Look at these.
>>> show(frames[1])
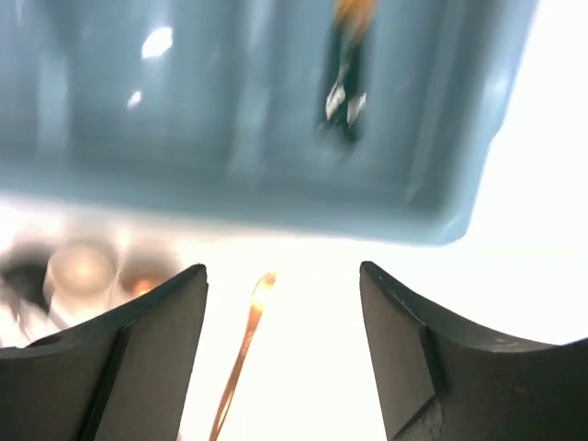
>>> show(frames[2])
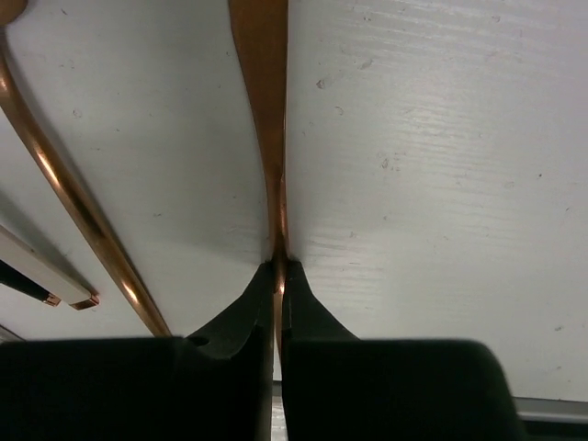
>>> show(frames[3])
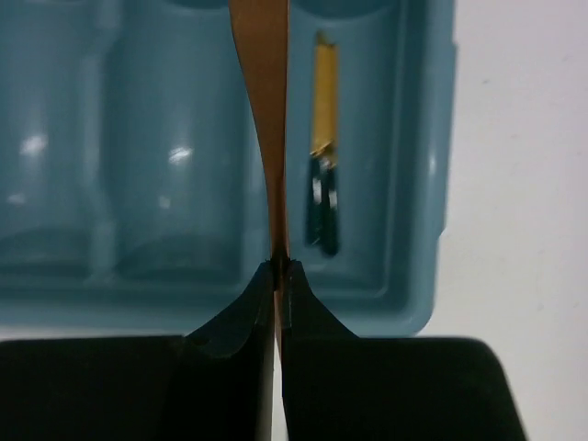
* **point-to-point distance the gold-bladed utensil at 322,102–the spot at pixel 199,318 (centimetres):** 21.4
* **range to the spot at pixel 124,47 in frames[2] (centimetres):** 9.3
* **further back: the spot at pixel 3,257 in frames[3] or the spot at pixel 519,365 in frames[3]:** spot at pixel 519,365 in frames[3]
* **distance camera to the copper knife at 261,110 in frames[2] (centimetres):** 10.2
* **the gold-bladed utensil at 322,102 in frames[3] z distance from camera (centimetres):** 33.1
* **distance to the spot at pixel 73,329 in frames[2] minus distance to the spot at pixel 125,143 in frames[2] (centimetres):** 6.9
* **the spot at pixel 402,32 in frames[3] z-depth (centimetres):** 28.3
